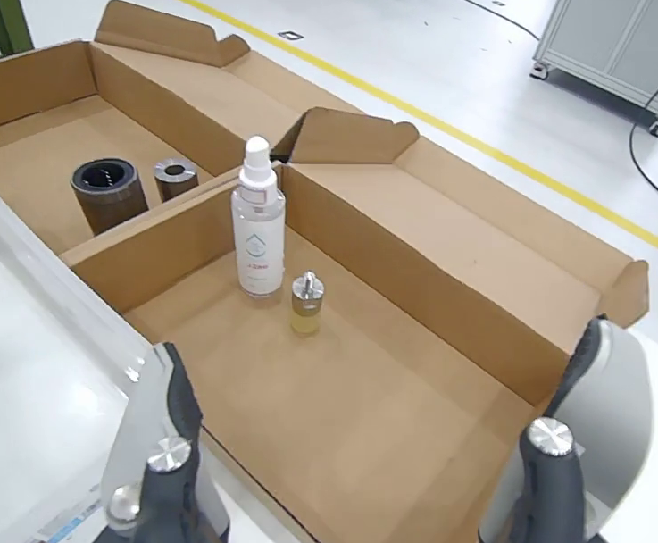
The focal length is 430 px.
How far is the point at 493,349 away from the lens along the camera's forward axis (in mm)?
347

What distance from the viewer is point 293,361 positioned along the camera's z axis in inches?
13.89

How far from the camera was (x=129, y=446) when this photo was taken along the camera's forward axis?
0.093 m

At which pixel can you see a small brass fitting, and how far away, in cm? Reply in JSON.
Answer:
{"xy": [305, 307], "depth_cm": 34.7}

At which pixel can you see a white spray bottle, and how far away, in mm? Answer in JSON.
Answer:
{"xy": [256, 232], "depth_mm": 344}

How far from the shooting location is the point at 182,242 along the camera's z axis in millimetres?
383

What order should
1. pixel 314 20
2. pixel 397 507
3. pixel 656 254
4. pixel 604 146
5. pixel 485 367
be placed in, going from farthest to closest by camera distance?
pixel 314 20 > pixel 604 146 > pixel 656 254 > pixel 485 367 > pixel 397 507

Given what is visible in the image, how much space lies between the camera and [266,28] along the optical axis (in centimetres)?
259.4

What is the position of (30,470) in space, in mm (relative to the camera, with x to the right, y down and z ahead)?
(-200, 132, 285)

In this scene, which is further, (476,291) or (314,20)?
(314,20)

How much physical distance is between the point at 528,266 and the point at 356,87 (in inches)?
78.45

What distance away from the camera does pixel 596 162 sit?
2.023m

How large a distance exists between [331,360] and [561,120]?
8.254 ft

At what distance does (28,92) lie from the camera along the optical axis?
0.542 metres

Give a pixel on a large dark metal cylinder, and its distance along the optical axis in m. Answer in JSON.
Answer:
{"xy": [103, 196], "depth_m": 0.370}

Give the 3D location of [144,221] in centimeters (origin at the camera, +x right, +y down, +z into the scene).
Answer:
(-14.4, -3.8, 35.6)

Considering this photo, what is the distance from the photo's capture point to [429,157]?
57.9cm

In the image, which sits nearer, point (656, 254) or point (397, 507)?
point (397, 507)

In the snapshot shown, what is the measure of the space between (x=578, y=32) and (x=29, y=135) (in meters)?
3.016

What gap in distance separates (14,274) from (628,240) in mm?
1907
